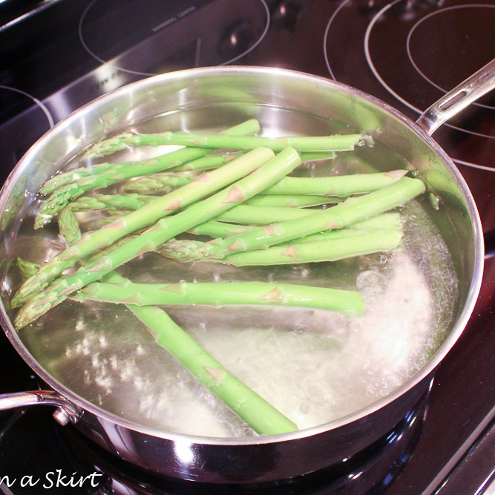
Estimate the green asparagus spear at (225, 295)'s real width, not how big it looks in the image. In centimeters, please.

1.2 centimeters

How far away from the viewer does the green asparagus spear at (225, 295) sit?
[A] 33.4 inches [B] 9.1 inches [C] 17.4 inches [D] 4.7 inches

C

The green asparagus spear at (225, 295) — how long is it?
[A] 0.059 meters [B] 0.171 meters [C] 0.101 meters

B

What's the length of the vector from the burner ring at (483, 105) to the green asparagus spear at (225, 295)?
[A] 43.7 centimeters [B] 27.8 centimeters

B

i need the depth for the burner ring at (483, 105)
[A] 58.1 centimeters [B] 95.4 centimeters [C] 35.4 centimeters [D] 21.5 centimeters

A

